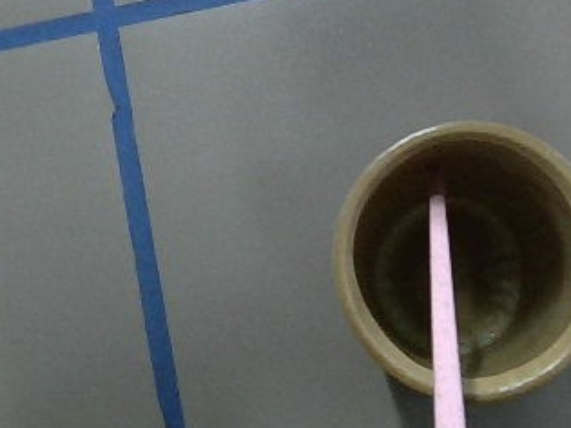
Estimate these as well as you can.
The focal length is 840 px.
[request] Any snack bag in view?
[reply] Nope
[request] Measure the straight-line distance from the spot at pixel x=156, y=138 to the spot at pixel x=214, y=283. I need it in meters. Roughly is fine.
[reply] About 0.07 meters
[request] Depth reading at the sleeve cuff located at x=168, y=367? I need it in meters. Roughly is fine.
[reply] No sleeve cuff in view
[request] Pick the nearer of the pink chopstick located at x=450, y=412 and the spot at pixel x=459, y=155.
[reply] The pink chopstick located at x=450, y=412
